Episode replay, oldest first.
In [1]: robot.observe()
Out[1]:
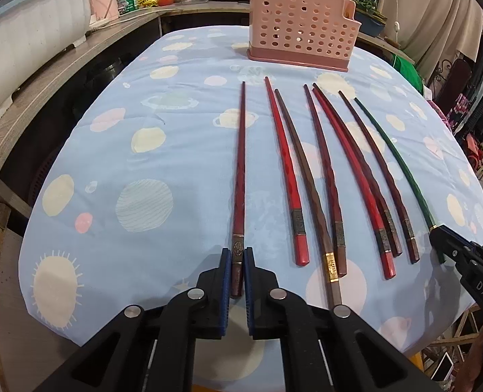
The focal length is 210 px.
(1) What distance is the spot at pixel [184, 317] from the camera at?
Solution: Roughly 5.9 centimetres from the viewpoint.
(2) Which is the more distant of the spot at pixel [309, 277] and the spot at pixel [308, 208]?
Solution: The farther one is the spot at pixel [308, 208].
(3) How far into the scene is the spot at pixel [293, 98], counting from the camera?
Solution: The depth is 22.4 centimetres.
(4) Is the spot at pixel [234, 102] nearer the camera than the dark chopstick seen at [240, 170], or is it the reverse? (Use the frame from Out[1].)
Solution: The dark chopstick seen at [240, 170] is in front.
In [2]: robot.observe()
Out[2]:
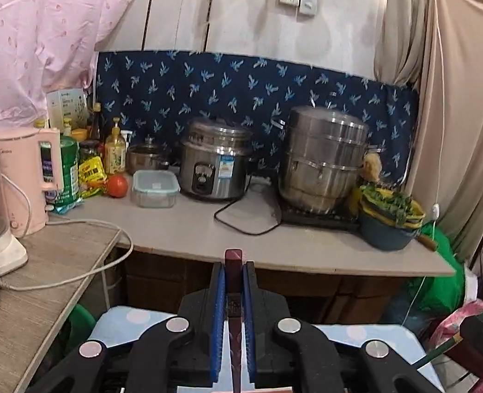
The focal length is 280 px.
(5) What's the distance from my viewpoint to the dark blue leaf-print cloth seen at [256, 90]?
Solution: 109.0 centimetres, roughly.
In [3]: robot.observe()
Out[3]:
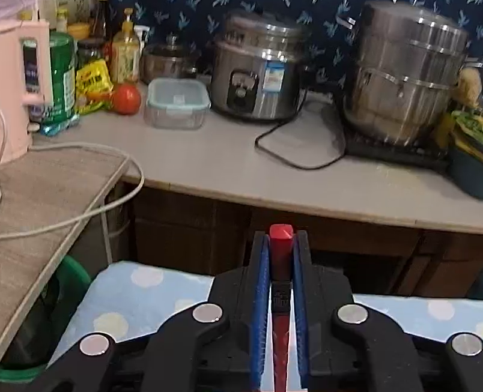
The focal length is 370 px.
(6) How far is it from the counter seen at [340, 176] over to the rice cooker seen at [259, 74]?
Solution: About 30.8 centimetres, straight-line.
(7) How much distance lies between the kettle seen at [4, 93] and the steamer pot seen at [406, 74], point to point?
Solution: Roughly 80.6 centimetres.
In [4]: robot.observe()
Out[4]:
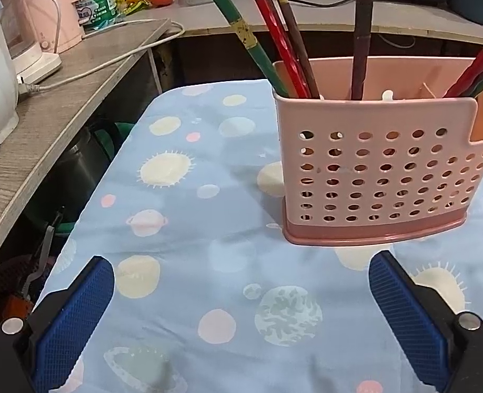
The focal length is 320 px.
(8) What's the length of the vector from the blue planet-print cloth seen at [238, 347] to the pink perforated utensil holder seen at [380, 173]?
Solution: ~16.5 centimetres
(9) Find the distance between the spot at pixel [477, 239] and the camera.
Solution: Around 24.6 centimetres.
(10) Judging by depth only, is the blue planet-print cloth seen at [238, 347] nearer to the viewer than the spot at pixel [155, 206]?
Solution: Yes.
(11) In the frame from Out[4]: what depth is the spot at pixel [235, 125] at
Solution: About 41.8 centimetres.
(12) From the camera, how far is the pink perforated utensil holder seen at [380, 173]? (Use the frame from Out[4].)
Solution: Approximately 21.5 centimetres.
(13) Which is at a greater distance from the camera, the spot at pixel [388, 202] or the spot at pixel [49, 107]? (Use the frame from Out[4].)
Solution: The spot at pixel [49, 107] is the more distant one.
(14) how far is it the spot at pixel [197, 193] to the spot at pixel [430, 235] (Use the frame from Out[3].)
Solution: I'd say 58.6 centimetres.
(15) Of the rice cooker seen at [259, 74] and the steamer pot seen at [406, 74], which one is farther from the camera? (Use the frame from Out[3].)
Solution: That would be the rice cooker.
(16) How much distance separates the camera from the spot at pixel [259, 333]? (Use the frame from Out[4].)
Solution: Somewhere near 23.3 centimetres.
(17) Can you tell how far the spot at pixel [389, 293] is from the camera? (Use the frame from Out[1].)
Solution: Estimated at 11.3 centimetres.
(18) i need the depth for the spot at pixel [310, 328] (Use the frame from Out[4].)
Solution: About 23.0 centimetres from the camera.
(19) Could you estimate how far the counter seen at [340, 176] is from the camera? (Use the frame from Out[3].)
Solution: That's 76.5 centimetres.
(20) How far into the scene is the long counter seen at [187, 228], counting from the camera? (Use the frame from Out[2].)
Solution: That's 77.9 centimetres.
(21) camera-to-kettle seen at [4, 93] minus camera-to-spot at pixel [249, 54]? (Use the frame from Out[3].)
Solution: -29.6 centimetres.
